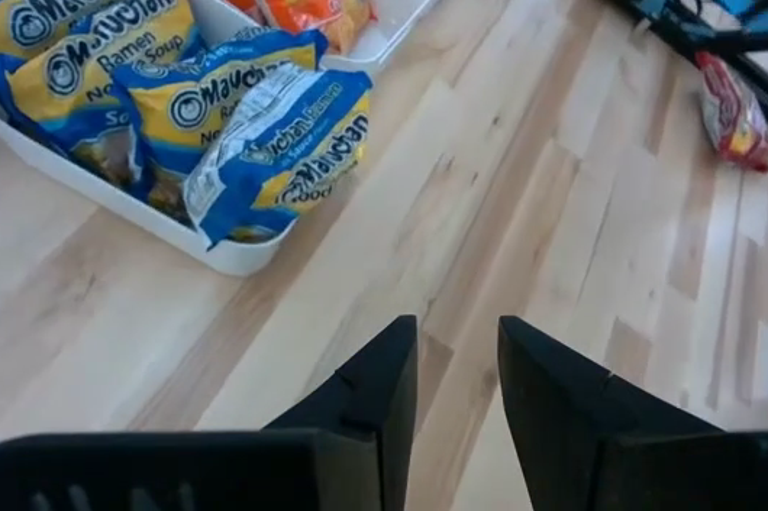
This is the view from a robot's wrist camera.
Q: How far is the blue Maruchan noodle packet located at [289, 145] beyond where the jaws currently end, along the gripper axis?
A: Roughly 6.5 inches
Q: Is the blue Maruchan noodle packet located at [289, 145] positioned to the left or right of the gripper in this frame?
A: Left
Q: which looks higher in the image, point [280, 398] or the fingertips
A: The fingertips
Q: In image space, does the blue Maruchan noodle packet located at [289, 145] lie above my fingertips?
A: Yes
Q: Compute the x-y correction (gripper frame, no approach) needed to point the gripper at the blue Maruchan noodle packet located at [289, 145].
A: Left 3.1 inches, up 1.0 inches
